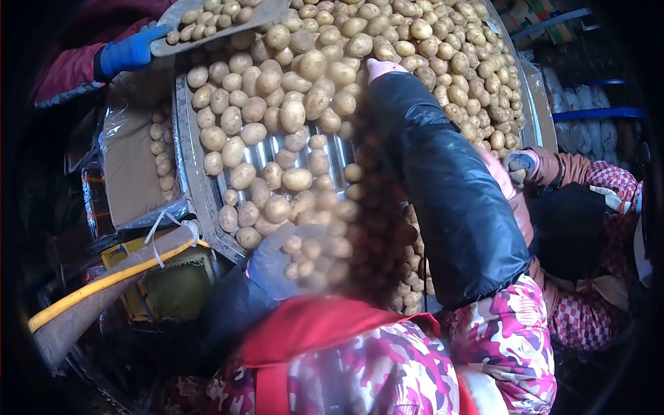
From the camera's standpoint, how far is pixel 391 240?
1.442ft

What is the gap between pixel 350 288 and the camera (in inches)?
17.63

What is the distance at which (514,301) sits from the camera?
128 millimetres

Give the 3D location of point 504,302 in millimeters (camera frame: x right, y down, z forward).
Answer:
(151, 81, 134)

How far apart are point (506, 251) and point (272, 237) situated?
0.907 ft

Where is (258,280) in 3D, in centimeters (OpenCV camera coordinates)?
(-11.3, 10.0, 28.4)

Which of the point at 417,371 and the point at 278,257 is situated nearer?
the point at 417,371

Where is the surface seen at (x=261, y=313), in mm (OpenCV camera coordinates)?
(-108, 149, 273)

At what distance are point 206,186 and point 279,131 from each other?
0.570ft

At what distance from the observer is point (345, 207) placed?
391 mm

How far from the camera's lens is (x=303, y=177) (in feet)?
1.19

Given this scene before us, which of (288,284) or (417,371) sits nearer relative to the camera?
(417,371)

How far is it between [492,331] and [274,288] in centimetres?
28.1

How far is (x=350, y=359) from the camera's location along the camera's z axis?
147 mm

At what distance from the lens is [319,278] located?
0.44 m

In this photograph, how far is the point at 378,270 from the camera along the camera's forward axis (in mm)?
452

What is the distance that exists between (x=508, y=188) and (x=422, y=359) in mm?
347

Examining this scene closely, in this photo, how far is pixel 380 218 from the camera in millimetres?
416

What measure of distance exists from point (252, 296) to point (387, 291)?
32.7 cm

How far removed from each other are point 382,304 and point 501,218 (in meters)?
0.39
